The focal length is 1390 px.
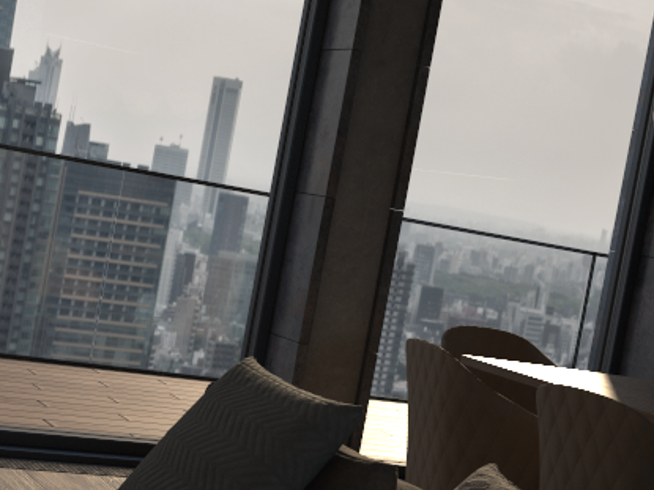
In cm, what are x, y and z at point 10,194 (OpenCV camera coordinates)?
(-122, -19, 528)

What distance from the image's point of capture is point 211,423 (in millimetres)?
2913

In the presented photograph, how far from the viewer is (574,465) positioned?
3.38m

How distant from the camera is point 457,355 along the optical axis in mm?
4984

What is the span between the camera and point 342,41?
5.68 m

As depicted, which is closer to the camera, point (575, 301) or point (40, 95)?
point (40, 95)

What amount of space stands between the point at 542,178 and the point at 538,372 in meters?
2.29

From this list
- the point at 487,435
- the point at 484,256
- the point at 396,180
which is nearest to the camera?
the point at 487,435

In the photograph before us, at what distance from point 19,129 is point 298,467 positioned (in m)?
2.92

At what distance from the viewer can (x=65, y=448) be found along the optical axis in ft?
17.9

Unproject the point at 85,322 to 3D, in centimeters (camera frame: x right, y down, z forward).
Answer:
(-96, 31, 549)

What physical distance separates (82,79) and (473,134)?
186 centimetres

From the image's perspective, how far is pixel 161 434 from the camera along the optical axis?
570cm

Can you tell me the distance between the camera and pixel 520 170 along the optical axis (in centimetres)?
645

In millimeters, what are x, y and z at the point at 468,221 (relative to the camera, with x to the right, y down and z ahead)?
(634, -106, 6343)

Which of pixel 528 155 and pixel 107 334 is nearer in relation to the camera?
pixel 107 334

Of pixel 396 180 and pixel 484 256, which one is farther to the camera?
pixel 484 256

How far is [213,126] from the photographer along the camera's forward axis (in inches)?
223

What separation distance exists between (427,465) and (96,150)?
2166mm

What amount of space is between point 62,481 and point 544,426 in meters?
2.21

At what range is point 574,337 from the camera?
6.72 meters

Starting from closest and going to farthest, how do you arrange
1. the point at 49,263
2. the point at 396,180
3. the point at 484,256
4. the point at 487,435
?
the point at 487,435 < the point at 49,263 < the point at 396,180 < the point at 484,256

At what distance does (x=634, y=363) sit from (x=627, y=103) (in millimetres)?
1231
